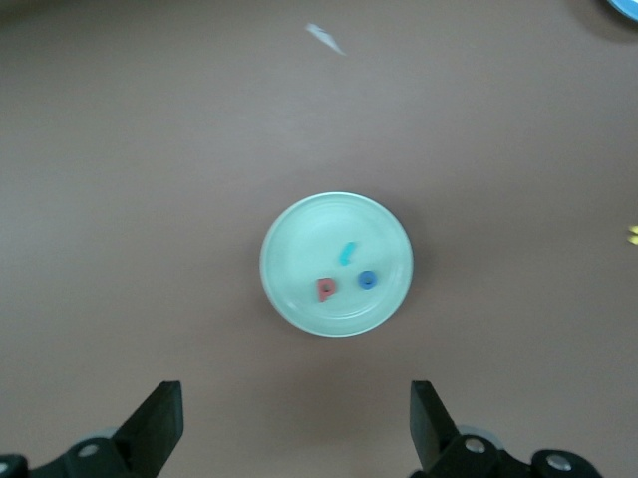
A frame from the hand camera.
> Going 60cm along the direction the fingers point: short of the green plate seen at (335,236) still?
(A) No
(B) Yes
A
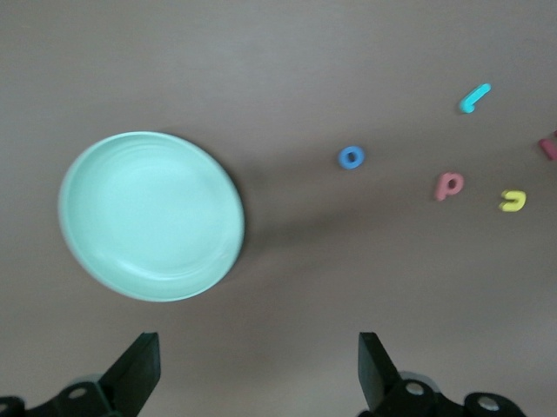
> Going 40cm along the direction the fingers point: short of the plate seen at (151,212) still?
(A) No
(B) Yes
A
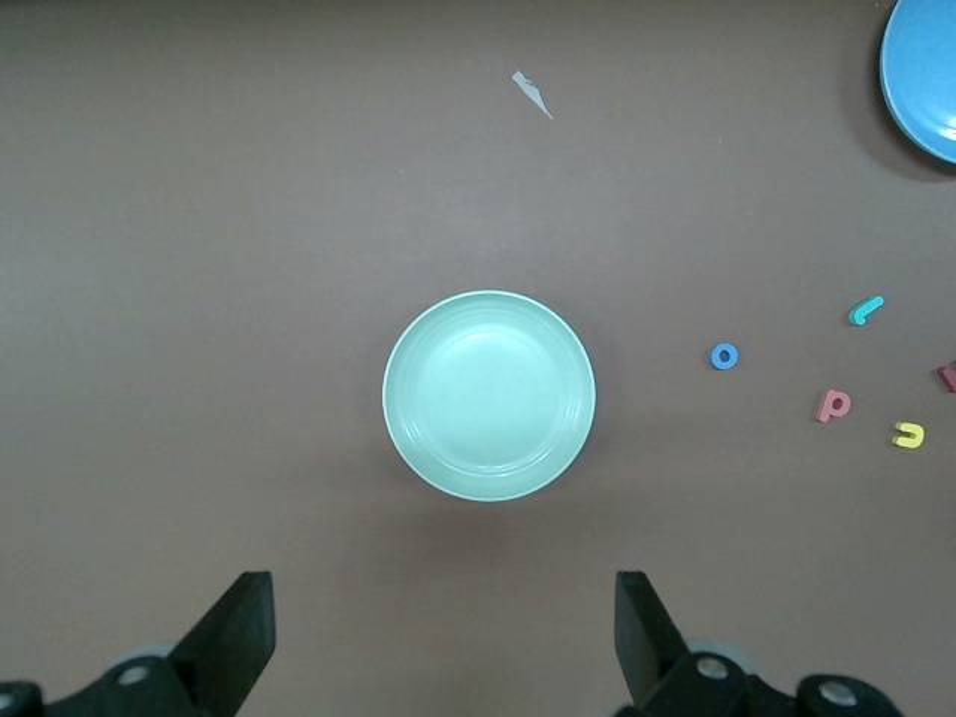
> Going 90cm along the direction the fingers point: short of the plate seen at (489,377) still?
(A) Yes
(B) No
B
